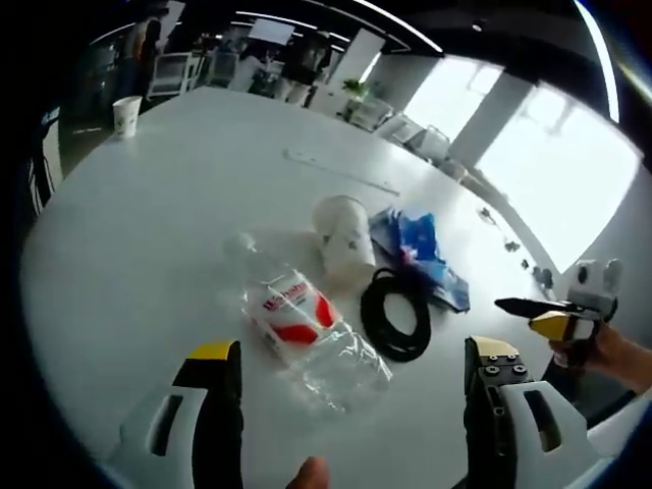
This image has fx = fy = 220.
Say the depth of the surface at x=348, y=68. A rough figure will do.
3.90 m
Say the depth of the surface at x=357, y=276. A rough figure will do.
0.23 m
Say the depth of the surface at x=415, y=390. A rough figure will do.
0.19 m
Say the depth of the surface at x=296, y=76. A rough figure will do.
1.80 m
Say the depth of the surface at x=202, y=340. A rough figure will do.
0.14 m
